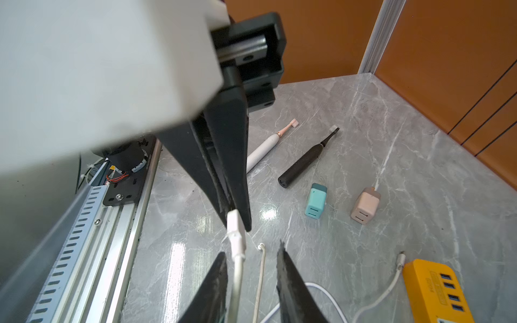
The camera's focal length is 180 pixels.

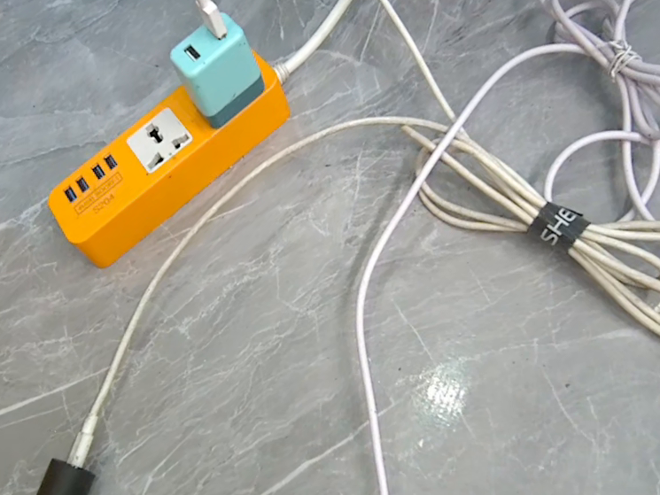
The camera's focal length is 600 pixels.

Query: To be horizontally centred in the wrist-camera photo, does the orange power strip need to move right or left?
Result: right
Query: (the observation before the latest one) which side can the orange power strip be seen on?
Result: right
